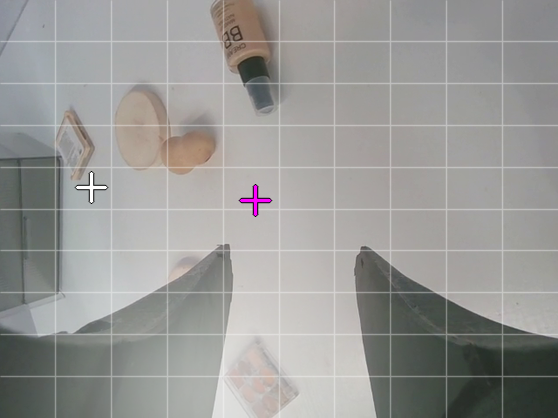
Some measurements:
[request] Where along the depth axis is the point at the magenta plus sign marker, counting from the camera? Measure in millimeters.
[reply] about 355 millimetres
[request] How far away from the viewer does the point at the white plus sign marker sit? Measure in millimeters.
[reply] about 540 millimetres
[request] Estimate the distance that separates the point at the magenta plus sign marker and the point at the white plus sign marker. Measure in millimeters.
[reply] about 304 millimetres
